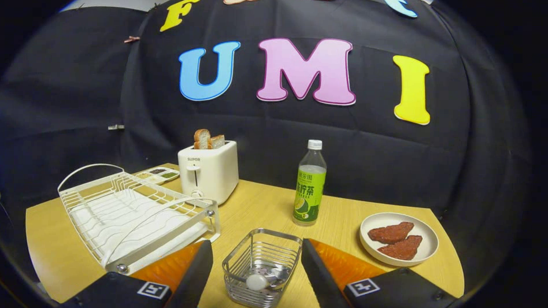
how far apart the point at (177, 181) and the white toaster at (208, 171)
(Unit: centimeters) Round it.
27 cm.
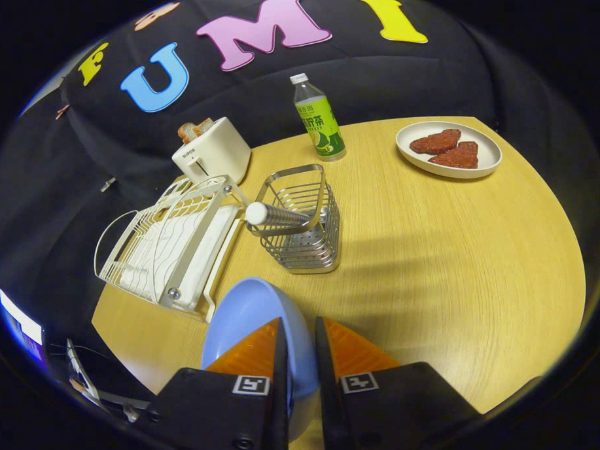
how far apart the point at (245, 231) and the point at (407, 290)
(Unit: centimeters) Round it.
27 cm.
